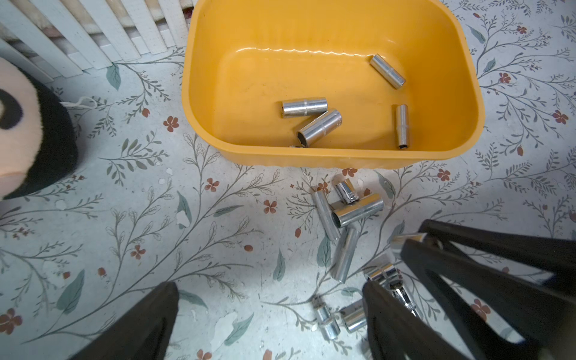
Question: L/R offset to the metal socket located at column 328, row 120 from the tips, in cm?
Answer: 5.6 right

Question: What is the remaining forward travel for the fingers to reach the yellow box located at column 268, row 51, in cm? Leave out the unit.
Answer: 21.4

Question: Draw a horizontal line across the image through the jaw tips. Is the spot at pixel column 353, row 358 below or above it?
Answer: below

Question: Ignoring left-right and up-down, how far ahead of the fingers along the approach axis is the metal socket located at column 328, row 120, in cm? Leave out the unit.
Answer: 15.1

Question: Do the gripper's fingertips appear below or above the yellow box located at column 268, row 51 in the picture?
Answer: below

